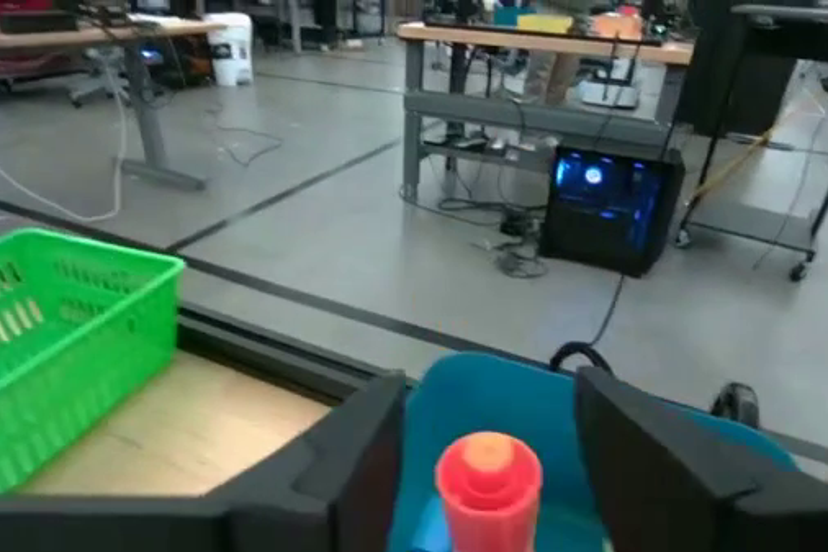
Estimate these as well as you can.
By how much, and which way, is the green basket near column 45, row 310 off to the side of the gripper (centimeters)? Reply in plain English.
=> Estimate: 23.9 centimetres left.
How far forward is the green basket, measured from the fingertips along where the gripper points (centimeters)? Reply in plain English.
=> 18.7 centimetres or so.
